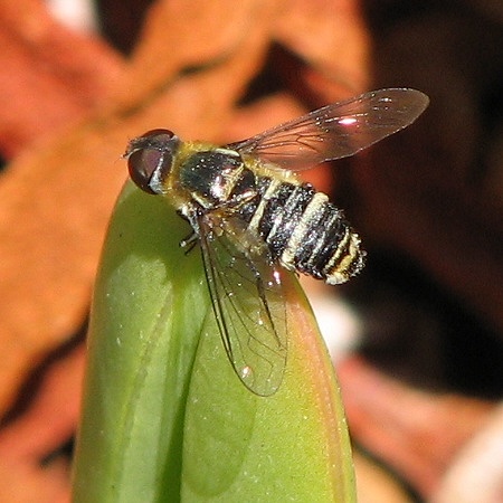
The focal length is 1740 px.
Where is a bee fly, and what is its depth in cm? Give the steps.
Position in the image: (266, 216)
Opposite edges: (226, 350), (324, 106)
Size in pixels = sqrt((324 - 226)^2 + (350 - 106)^2) = 263 px
Real size ≈ 1.1 cm
Depth = focal length * real size / size in pixels = 1740 * 1.1 / 263 = 7.3 cm
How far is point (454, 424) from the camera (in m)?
0.092
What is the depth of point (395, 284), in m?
0.099
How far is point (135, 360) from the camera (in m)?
0.061
